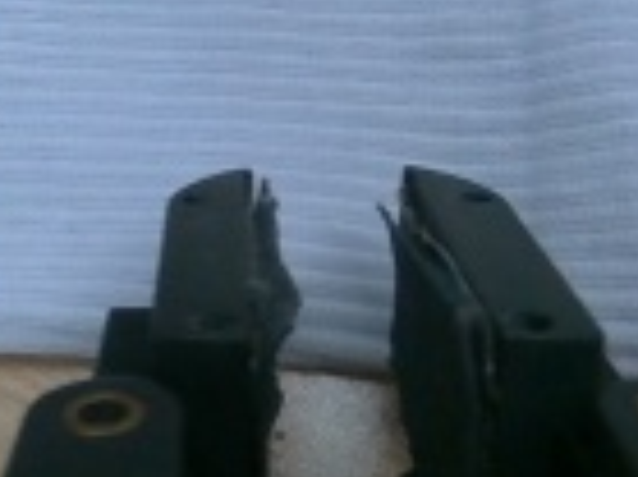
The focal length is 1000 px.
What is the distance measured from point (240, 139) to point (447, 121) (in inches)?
1.07

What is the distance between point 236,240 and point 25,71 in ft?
0.205

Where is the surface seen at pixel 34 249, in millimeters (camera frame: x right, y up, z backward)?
(-37, -1, -126)

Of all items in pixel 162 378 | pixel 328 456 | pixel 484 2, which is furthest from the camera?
pixel 484 2

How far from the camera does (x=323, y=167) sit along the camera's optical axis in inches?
5.12

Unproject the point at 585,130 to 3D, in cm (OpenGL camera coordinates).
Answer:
(3.4, 1.4, -13.0)

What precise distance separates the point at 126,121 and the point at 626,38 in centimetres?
6.7

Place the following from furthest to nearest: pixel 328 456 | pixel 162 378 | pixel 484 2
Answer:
pixel 484 2 > pixel 328 456 > pixel 162 378

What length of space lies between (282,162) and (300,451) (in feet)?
0.122

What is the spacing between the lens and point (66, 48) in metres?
0.136

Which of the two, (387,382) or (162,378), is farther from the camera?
(387,382)

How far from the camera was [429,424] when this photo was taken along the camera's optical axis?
0.284 feet

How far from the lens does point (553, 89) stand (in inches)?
5.22

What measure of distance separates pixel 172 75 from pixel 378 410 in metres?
0.052

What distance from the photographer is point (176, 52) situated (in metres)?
0.136

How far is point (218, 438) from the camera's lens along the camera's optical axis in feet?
0.246

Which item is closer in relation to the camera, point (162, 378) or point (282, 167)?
point (162, 378)

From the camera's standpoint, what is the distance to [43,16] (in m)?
0.138

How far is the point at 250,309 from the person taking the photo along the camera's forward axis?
7.8cm

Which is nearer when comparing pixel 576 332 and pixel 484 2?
pixel 576 332

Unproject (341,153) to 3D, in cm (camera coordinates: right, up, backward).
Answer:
(0.3, 1.1, -13.1)

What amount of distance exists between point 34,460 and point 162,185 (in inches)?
2.70

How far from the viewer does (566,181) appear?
0.421ft
